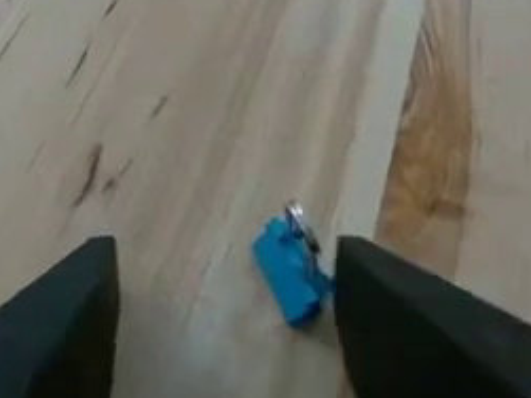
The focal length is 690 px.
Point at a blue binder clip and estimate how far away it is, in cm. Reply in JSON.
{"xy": [286, 250], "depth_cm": 12.0}
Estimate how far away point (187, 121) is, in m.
0.14
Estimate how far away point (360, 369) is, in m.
0.09
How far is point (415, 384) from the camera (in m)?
0.08
